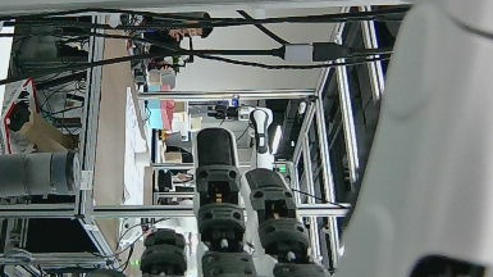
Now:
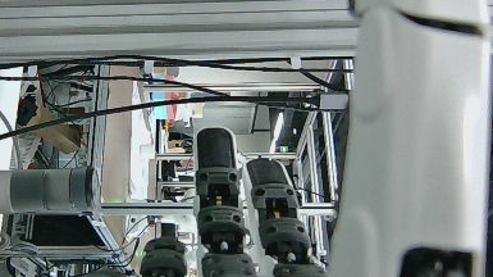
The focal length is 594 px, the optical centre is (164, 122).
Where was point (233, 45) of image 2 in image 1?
out of view
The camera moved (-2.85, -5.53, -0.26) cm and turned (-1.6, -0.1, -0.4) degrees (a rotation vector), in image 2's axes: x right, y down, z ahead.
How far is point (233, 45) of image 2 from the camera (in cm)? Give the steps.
Same point in image 1: out of view, so can't triangulate
Estimated depth ≈ 50.5 cm
